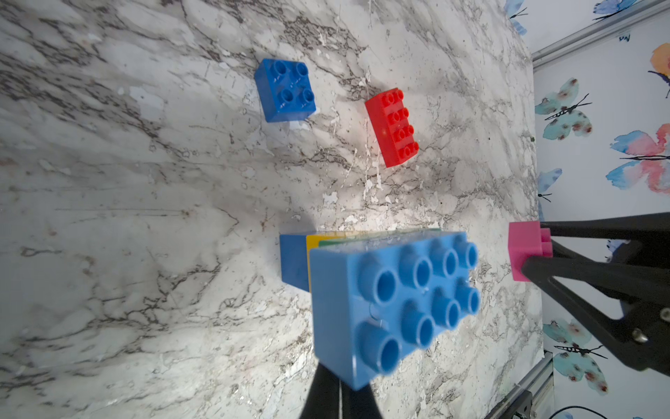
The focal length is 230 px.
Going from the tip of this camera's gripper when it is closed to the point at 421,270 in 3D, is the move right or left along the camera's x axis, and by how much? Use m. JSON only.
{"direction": "right", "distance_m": 0.026}

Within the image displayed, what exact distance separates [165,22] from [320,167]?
0.404 feet

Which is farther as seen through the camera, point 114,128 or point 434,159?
point 434,159

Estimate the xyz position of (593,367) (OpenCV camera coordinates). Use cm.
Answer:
(59.1, 33.1, 54.0)

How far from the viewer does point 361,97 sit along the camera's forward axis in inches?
8.94

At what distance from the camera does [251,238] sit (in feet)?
0.515

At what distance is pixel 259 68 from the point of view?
156 mm

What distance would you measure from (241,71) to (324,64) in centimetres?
7.5

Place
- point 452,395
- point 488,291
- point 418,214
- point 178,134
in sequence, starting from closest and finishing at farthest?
point 178,134, point 418,214, point 452,395, point 488,291

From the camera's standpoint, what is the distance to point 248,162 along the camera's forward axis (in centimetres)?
15.8

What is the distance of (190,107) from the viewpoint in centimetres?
13.9

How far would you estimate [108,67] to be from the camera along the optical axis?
11.8 cm

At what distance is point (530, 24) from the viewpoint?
1.845ft

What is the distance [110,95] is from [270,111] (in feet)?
0.265

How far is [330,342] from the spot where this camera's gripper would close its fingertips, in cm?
3.6

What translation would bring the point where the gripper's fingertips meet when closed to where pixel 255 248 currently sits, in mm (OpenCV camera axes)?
(-56, -29, 63)

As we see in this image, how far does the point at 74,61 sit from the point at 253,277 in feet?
0.443

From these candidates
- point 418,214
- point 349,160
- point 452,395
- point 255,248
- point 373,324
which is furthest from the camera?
point 452,395

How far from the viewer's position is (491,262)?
395 millimetres

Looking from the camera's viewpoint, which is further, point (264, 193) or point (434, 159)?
point (434, 159)

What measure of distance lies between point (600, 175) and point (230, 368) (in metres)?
0.818

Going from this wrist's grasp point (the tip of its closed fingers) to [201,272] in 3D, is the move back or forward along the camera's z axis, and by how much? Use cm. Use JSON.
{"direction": "forward", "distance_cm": 4.3}

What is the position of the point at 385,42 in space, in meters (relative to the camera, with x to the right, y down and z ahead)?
(0.052, -0.174, 0.254)

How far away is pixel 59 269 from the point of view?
0.345 ft

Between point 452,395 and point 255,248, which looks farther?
point 452,395

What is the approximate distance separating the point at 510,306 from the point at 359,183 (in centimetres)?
41.8

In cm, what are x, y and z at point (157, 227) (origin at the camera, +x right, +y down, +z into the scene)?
(-9.8, 0.7, 12.7)
